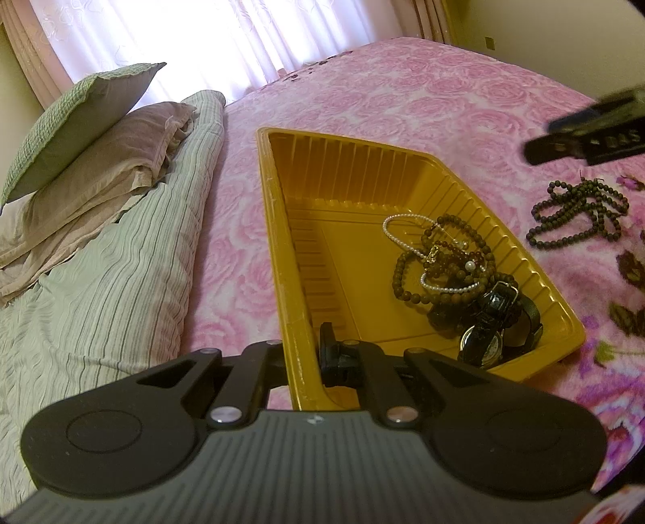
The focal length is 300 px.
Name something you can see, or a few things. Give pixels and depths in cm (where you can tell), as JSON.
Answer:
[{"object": "pearl necklace", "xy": [407, 234]}, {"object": "black wristwatch", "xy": [496, 317], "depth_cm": 18.0}, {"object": "dark bead necklace", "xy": [580, 213]}, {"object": "yellow tray", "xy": [279, 250], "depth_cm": 15.0}, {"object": "pink floral bedspread", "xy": [403, 92], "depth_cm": 62.4}]

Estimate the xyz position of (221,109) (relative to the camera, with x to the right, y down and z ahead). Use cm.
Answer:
(-34.3, -53.8, 97.7)

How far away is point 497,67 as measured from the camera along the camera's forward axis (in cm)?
54.3

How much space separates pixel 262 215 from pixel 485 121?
408 millimetres

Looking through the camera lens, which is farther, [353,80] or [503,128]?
[353,80]

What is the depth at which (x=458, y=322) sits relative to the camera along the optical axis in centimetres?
20.6

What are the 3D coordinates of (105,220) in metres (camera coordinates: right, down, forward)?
(-0.421, -0.071, 0.498)

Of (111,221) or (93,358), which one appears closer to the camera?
(93,358)

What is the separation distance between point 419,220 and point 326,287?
15.4 cm

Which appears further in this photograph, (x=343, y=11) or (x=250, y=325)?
(x=343, y=11)

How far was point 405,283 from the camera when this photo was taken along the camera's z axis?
0.242m

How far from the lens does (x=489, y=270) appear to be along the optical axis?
219 millimetres

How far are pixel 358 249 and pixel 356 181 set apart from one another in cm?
9.2

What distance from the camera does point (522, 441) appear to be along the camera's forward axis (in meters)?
0.041

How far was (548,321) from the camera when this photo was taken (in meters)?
0.174

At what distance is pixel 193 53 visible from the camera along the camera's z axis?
1415mm

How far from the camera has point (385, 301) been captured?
0.730ft

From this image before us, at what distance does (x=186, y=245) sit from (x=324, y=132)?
1.252ft
